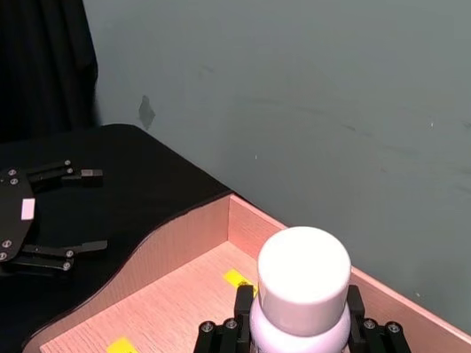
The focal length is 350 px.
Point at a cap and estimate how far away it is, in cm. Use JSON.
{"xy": [304, 263], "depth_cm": 12.3}
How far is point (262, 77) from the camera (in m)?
0.47
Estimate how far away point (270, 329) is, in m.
0.13
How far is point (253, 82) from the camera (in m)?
0.49
